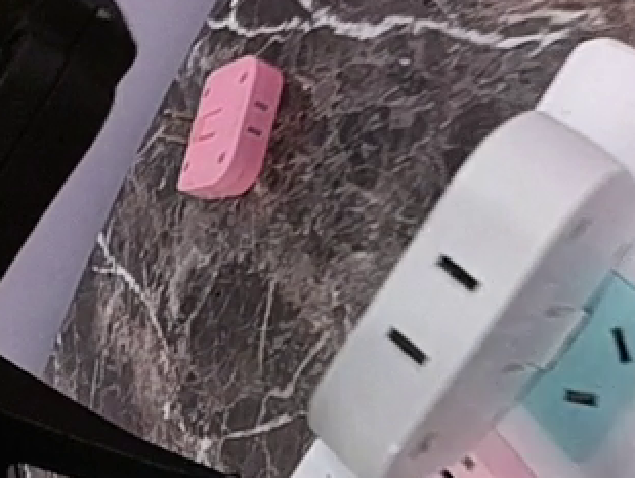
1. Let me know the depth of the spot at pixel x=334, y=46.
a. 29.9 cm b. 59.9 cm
a.
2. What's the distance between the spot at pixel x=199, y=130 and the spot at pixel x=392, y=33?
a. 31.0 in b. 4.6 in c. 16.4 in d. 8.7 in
b.
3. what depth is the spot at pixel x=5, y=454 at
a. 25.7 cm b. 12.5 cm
b.
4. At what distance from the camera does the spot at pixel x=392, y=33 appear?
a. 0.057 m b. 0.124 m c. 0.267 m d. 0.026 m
c.
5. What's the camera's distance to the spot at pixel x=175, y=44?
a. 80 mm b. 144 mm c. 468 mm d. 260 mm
c.
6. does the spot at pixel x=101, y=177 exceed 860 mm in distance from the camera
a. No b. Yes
a.
